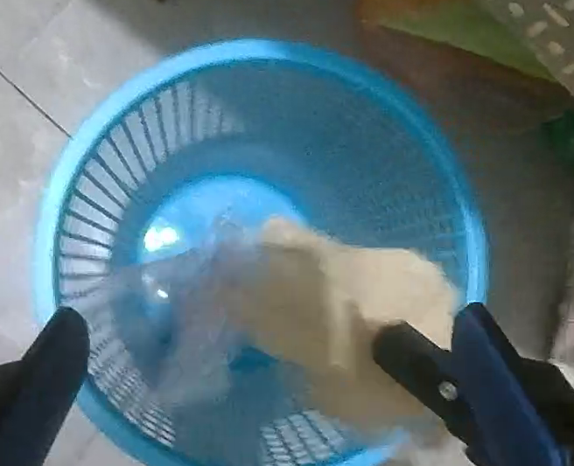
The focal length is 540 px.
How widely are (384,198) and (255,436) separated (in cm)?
18.2

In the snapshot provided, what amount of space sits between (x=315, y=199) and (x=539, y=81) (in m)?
0.29

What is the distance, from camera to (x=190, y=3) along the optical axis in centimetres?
50.2

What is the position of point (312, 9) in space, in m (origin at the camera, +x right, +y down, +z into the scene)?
(0.028, -0.234, 0.529)

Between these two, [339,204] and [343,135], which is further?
[339,204]

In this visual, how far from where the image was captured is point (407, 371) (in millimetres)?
196

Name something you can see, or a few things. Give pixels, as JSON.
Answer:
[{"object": "blue basket", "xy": [212, 204]}]

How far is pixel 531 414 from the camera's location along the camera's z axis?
84mm

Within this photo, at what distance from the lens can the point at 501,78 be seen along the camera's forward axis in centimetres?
54.4

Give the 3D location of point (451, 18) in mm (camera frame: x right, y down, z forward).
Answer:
(140, -177, 412)

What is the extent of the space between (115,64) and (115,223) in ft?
0.75

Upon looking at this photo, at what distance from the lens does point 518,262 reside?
1.836 ft

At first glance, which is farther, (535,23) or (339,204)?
(339,204)

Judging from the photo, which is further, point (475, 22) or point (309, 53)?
point (475, 22)

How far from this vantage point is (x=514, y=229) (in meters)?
0.56

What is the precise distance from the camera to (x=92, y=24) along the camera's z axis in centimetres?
47.9

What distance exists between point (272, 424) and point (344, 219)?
0.17 m

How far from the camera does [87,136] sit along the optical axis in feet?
0.87
